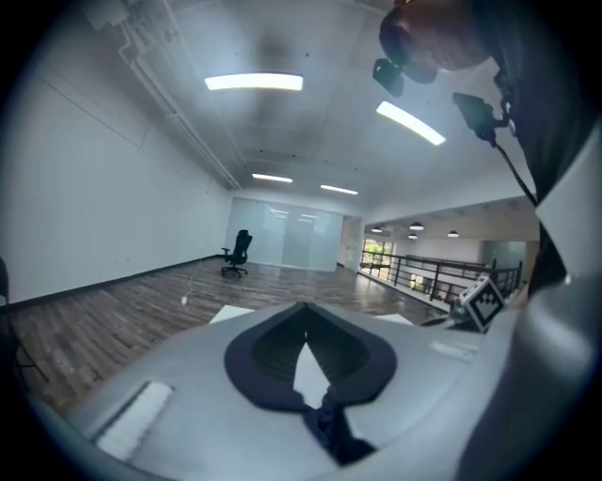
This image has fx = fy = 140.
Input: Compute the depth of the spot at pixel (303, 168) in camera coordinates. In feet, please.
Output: 14.4 feet.
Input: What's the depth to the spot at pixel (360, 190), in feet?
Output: 16.4 feet.
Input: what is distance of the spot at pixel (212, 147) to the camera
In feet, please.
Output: 9.1 feet.
